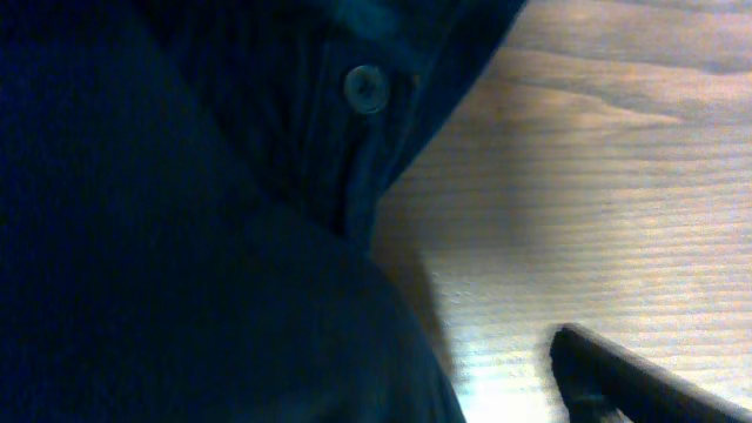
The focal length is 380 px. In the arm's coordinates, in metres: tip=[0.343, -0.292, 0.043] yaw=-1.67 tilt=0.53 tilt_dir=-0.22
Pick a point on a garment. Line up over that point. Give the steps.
Garment: pixel (247, 289)
Where the gripper would land: (368, 316)
Offset right in the picture ≈ -0.041 m
Offset up in the picture ≈ 0.010 m
Picture right, in the arm's axes = (cos(yaw), sin(yaw)) = (cos(-1.67), sin(-1.67)) = (-0.099, -0.995)
Picture up, in the arm's axes = (-sin(yaw), cos(yaw)) = (0.995, -0.099)
Move = offset right * picture right + offset up * picture up = -0.041 * (-0.099, -0.995) + 0.010 * (0.995, -0.099) = (0.014, 0.040) m
New position = tip + move = (0.343, -0.292) + (0.014, 0.040) = (0.357, -0.252) m
Distance to move = sqrt(0.014^2 + 0.040^2) = 0.042 m
Lined up before moving (within 0.02 m)? 0.042 >= 0.02, so no
